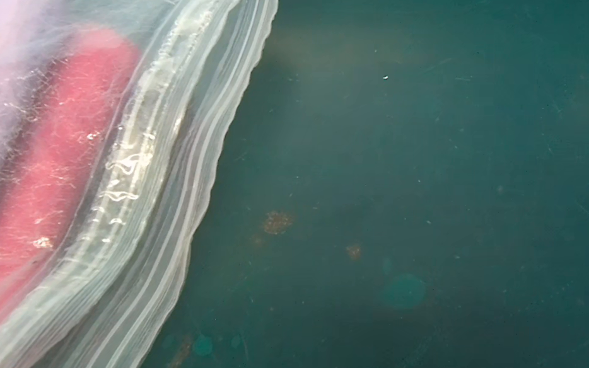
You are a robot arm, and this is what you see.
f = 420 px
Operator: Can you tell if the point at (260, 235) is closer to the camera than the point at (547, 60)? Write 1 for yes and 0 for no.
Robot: 1
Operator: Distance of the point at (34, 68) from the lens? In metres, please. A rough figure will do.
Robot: 0.20
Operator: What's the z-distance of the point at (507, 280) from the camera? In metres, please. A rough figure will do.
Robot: 0.18
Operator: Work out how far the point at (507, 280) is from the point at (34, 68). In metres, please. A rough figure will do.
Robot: 0.22
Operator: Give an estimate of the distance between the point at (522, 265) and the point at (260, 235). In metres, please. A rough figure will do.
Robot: 0.12
